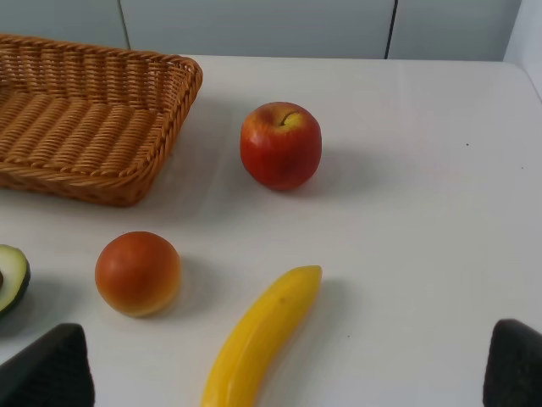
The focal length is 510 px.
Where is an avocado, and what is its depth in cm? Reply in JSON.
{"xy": [9, 278], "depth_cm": 40.5}
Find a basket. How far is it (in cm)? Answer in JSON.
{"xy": [84, 128], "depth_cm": 55.6}
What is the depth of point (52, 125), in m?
0.564
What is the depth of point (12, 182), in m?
0.487
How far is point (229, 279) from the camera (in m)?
0.446
